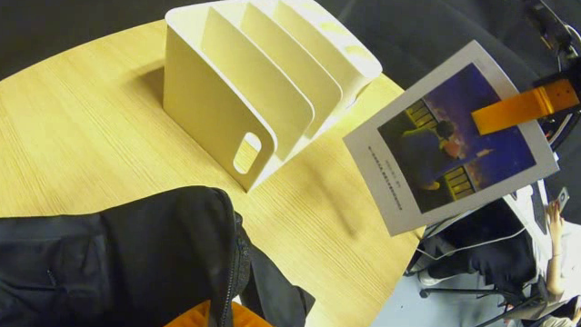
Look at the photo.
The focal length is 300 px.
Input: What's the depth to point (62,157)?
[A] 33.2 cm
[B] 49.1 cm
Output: [A] 33.2 cm
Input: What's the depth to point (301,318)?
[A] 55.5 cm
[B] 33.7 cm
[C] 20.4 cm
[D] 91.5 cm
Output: [B] 33.7 cm
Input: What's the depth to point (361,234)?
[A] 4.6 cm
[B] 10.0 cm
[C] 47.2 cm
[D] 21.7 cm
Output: [C] 47.2 cm
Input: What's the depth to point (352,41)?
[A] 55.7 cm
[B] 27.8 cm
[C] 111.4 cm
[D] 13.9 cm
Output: [A] 55.7 cm
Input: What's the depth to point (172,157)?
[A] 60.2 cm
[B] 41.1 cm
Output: [B] 41.1 cm
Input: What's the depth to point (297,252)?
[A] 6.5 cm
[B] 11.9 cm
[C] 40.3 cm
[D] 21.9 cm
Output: [C] 40.3 cm
